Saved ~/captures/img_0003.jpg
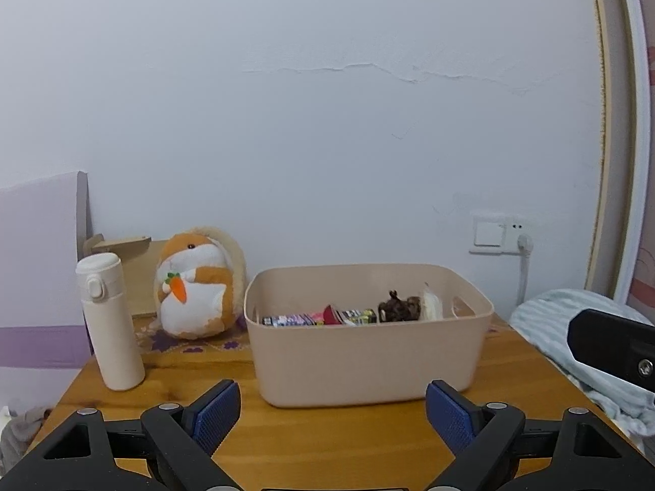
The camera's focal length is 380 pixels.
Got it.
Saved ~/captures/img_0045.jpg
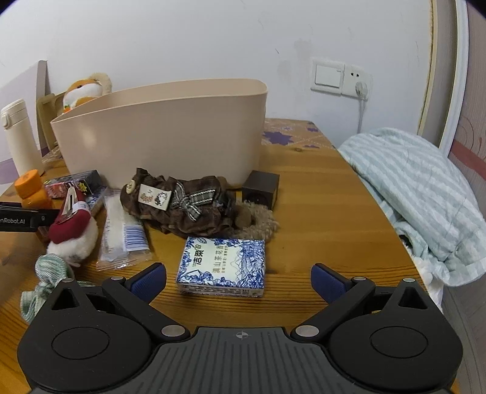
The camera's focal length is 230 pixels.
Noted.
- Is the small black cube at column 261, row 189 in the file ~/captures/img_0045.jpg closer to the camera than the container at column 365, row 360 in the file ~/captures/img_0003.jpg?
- Yes
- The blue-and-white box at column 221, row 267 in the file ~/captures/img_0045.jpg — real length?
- 6.5 cm
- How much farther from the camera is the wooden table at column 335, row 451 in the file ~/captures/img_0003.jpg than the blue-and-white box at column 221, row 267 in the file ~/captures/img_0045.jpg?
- 21.1 cm
